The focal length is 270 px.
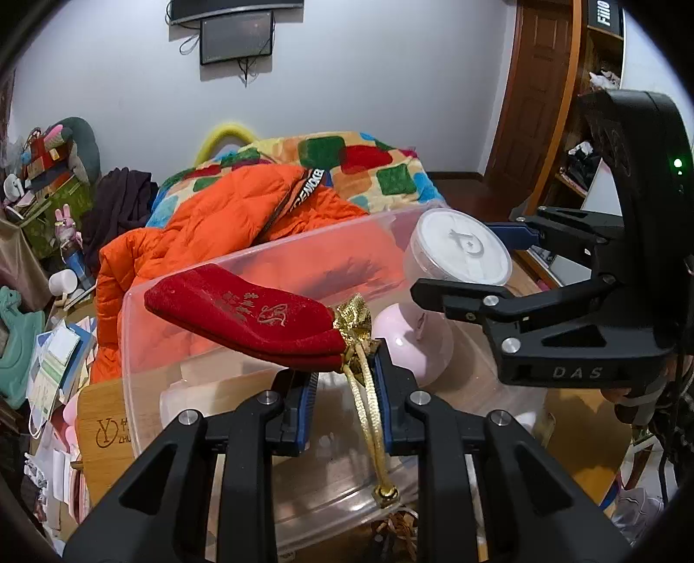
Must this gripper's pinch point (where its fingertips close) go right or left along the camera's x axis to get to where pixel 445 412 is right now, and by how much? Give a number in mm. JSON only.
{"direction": "right", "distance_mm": 29}

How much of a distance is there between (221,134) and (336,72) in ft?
2.573

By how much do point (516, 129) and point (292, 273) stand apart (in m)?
2.343

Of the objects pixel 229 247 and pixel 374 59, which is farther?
pixel 374 59

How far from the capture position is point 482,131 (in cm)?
190.0

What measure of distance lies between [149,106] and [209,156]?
1.747ft

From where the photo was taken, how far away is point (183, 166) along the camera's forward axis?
129.8 centimetres

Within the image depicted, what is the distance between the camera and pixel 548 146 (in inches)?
53.65

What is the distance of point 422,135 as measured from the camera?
1.793 meters

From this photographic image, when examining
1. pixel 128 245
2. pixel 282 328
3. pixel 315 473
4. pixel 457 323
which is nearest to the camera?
pixel 282 328

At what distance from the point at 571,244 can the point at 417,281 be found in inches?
3.98

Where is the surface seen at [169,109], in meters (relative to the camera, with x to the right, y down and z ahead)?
(-1.001, -0.960, 1.020)

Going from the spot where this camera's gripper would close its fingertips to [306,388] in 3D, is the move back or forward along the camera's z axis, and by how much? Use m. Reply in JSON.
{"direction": "back", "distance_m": 0.046}

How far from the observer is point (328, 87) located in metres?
1.318

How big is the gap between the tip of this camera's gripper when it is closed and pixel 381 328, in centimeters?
5.0

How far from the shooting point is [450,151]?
1987 millimetres

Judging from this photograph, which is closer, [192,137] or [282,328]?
[282,328]

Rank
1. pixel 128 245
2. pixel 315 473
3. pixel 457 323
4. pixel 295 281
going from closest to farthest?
pixel 315 473 < pixel 295 281 < pixel 457 323 < pixel 128 245

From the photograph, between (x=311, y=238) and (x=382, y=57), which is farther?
(x=382, y=57)

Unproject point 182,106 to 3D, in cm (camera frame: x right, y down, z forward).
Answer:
(-93.0, -97.9, 104.6)

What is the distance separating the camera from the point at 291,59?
3.635 ft

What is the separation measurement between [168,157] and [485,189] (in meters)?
2.525

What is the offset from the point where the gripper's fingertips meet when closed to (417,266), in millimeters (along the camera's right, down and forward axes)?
(38, -42, 9)

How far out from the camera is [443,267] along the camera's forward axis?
128 millimetres

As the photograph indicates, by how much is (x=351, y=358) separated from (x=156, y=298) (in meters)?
0.071

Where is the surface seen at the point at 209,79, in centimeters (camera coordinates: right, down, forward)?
(-76.1, -110.7, 101.3)

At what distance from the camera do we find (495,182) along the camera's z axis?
2.030 m
